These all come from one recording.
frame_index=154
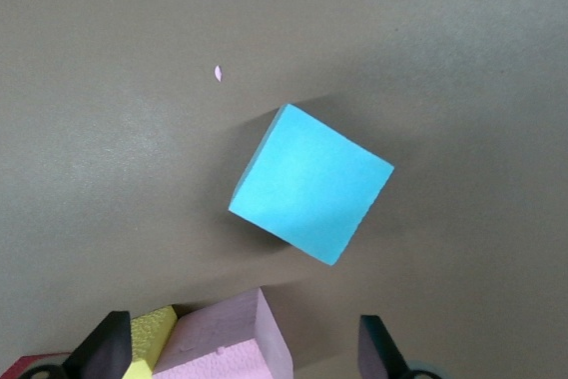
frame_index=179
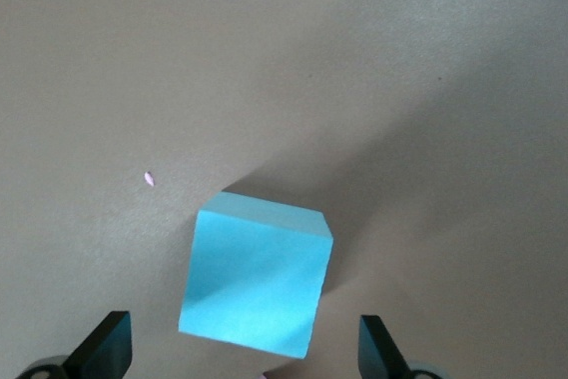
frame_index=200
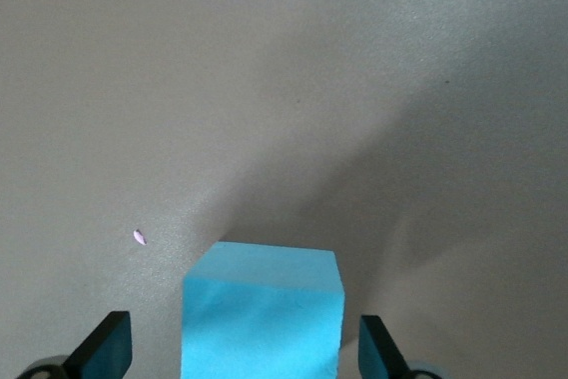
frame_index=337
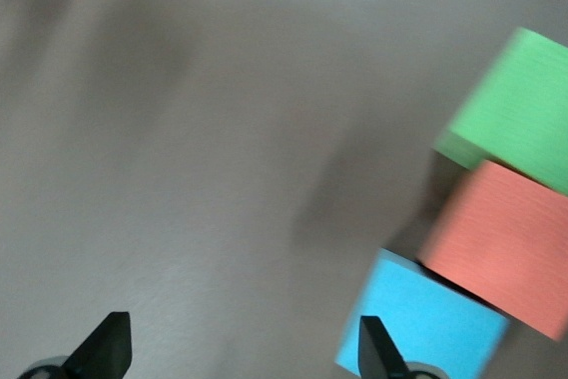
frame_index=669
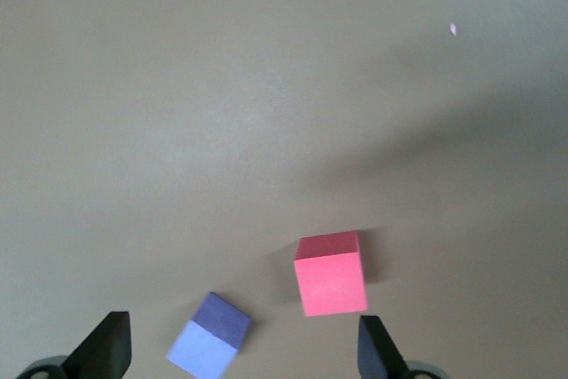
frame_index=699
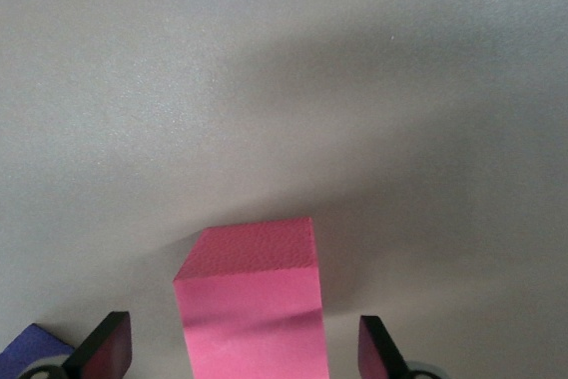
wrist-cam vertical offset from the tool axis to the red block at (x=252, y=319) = 0.008 metres up
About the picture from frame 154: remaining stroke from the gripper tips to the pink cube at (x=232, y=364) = 0.035 metres
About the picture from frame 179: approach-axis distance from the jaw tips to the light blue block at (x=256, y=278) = 0.011 metres
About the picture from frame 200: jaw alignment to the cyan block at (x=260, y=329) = 0.007 metres to the right, 0.011 metres up
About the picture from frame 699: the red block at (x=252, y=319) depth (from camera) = 0.161 metres
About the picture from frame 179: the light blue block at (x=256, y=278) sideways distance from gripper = 0.004 metres to the right
